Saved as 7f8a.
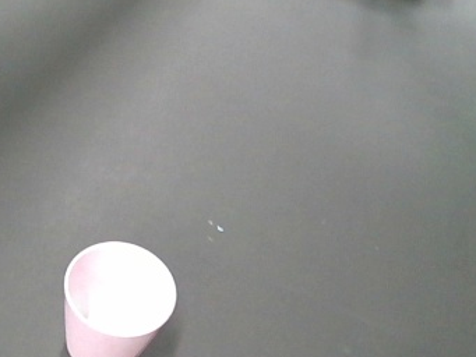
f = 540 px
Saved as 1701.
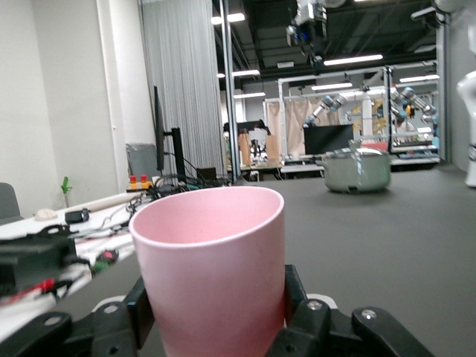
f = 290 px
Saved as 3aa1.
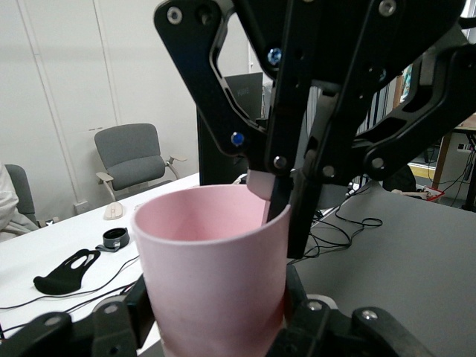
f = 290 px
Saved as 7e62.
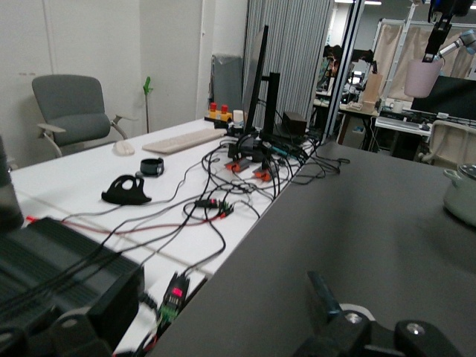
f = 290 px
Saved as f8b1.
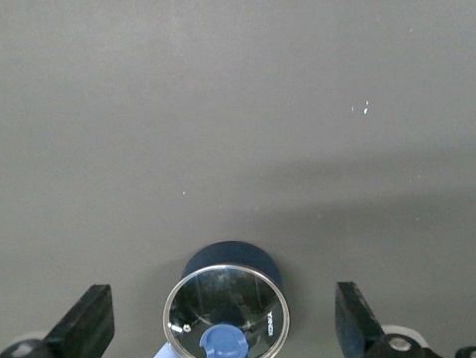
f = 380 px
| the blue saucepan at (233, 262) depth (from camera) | 52.2 cm. |
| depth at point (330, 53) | 51.1 cm. |
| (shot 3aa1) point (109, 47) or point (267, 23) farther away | Point (109, 47). |
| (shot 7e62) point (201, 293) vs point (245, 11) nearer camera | Point (201, 293). |
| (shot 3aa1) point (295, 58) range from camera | 10.1 cm. |
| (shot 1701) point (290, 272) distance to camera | 14.6 cm. |
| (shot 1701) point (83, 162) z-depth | 257.8 cm. |
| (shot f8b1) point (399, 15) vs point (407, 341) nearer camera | Point (407, 341). |
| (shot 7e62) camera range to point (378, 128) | 253.5 cm. |
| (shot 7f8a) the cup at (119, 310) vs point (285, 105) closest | The cup at (119, 310). |
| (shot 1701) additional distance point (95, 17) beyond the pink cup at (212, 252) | 232.1 cm. |
